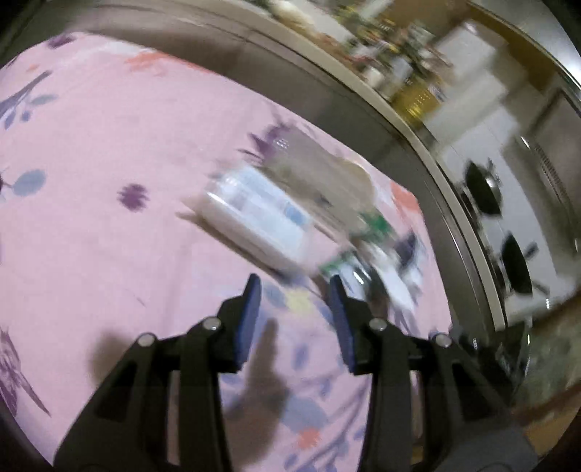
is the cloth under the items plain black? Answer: no, it's pink with a floral pattern
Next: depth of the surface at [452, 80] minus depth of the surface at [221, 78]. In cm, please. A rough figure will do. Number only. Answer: 52
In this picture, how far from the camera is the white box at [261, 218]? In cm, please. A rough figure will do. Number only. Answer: 17
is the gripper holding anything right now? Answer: no, nothing
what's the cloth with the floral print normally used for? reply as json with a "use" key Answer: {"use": "covering and protecting a table"}
